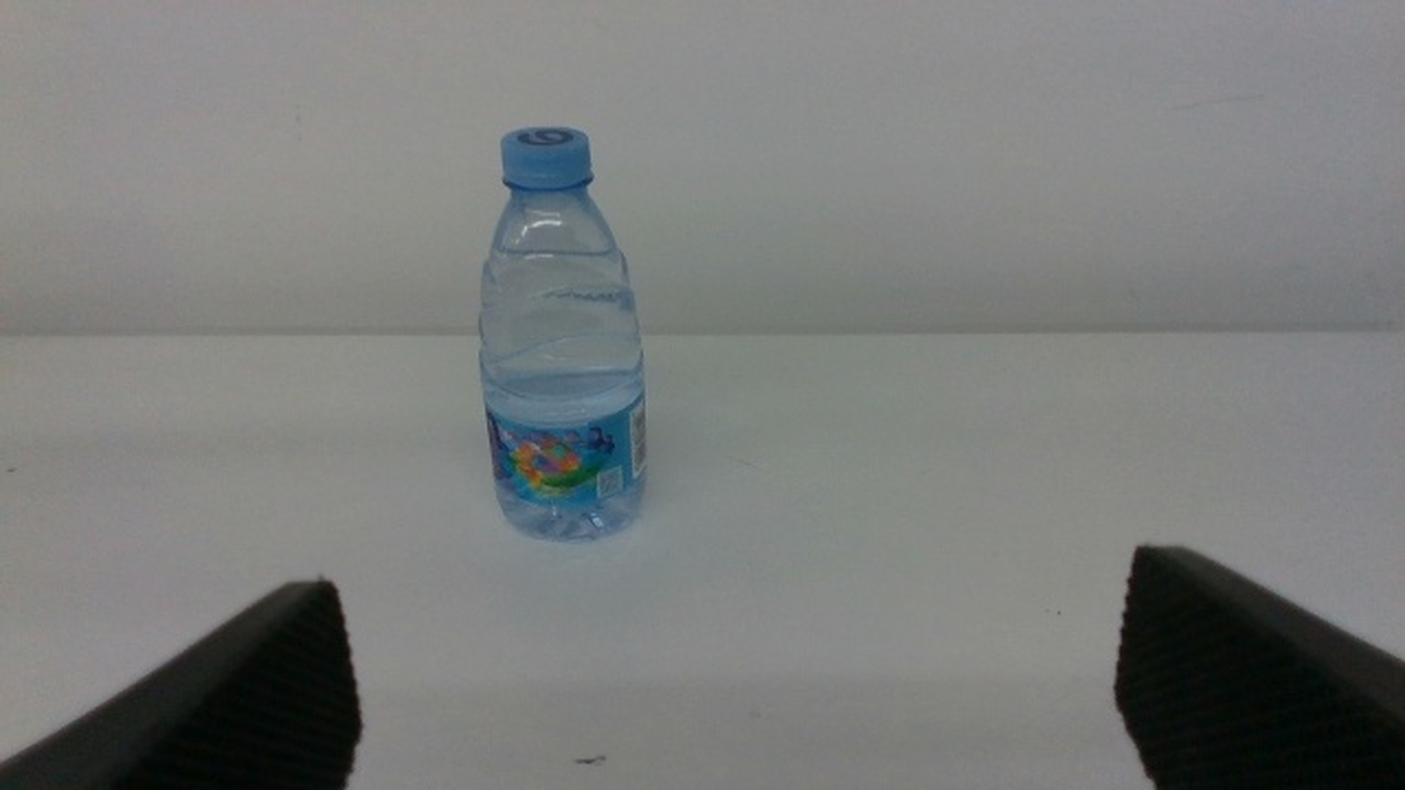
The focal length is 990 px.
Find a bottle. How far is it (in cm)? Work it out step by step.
Pixel: (558, 321)
Edges: (551, 127), (569, 541)
Size in the image = √((569 − 551)² + (541 − 127)²) = 414 px
Physical size ≈ 16.1 cm
Distance = focal length × physical size ÷ size in the image = 990 × 16.1 ÷ 414 = 38.5 cm
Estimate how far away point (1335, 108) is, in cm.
58.1
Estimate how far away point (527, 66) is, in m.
0.567
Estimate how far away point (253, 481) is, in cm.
46.0
